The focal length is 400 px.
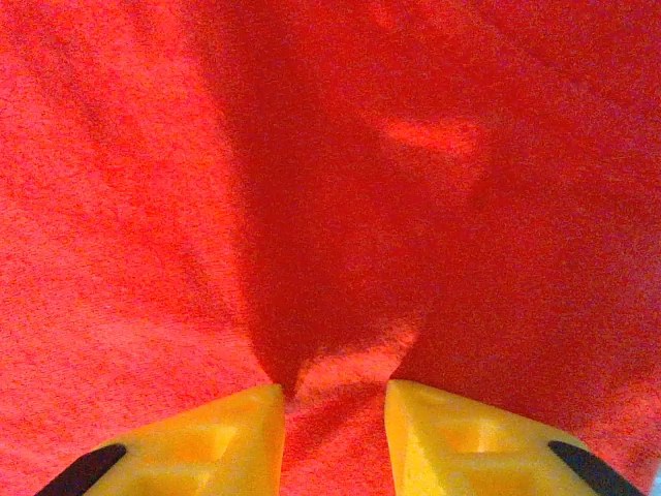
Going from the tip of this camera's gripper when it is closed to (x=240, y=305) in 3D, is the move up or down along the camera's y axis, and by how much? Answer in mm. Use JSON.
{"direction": "up", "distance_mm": 23}

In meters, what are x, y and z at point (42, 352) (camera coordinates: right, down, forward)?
(-0.075, 0.027, 0.104)

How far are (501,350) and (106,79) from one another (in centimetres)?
9.9

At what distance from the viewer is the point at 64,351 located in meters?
0.103

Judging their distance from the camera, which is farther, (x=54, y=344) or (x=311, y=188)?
(x=54, y=344)

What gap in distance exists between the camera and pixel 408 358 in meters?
0.090

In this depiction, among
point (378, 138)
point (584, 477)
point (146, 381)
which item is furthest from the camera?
point (146, 381)

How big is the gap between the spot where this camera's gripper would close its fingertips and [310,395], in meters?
0.007

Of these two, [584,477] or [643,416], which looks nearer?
[584,477]

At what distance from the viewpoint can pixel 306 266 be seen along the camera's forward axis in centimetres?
8.7

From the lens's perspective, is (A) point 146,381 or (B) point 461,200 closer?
(B) point 461,200

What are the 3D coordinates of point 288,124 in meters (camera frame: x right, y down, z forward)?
(-0.008, -0.024, 0.079)

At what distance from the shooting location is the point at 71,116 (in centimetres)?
8.4

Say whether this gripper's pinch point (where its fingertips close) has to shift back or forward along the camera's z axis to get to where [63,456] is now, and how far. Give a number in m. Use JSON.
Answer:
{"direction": "forward", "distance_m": 0.021}

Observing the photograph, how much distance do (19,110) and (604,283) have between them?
126 mm

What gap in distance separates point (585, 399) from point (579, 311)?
0.069 feet

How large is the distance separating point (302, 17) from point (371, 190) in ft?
0.112

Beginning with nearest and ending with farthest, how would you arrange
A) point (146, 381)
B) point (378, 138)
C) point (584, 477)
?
point (584, 477) → point (378, 138) → point (146, 381)

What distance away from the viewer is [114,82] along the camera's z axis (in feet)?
0.264

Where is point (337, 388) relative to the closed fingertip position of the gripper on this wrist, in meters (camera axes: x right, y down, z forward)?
(0.000, -0.003, 0.001)

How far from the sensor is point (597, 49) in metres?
0.068

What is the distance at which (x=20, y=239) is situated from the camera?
95 mm

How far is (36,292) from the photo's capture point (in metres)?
0.099

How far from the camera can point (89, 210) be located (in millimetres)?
90

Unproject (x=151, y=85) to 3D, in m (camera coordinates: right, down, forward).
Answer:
(-0.036, -0.033, 0.080)

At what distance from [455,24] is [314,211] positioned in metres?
0.043
